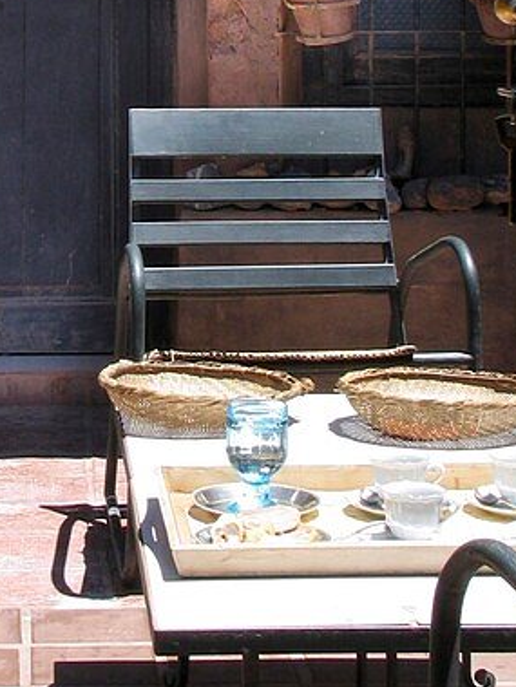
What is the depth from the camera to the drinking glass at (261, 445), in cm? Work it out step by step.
Edge pixels: (266, 397), (261, 505)
Physical size across the view ~ 19.3 cm
Size in pixels = sqrt((266 - 261)**2 + (505 - 397)**2) = 108 px
Focal length ~ 1770 px
Distance from the camera = focal length * physical size / size in pixels = 1770 * 19.3 / 108 = 316.3 cm
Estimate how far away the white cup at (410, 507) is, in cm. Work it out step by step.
Edge pixels: (382, 508), (448, 508)
Physical size across the view ~ 10.9 cm
Size in pixels = 448 - 382 = 66 px
Distance from the camera = focal length * physical size / size in pixels = 1770 * 10.9 / 66 = 292.3 cm
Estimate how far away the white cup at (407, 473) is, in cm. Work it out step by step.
Edge pixels: (371, 471), (442, 466)
Physical size across the view ~ 13.0 cm
Size in pixels = sqrt((442 - 371)**2 + (471 - 466)**2) = 71 px
Distance from the camera = focal length * physical size / size in pixels = 1770 * 13.0 / 71 = 324.1 cm
